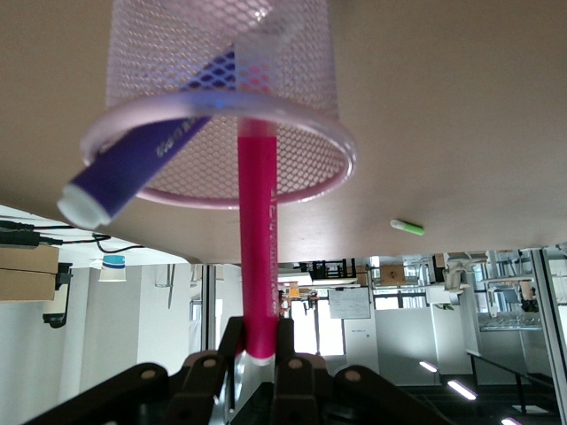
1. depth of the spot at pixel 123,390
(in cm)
The spot at pixel 123,390 has a depth from the camera of 10.3 centimetres.
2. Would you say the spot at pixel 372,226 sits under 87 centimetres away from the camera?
Yes.
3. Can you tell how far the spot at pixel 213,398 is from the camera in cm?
The camera sees the spot at pixel 213,398 at a depth of 9.5 centimetres.
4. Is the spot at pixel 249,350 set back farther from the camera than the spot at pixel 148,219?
No.
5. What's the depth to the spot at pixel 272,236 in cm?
The picture puts the spot at pixel 272,236 at a depth of 13.5 centimetres.
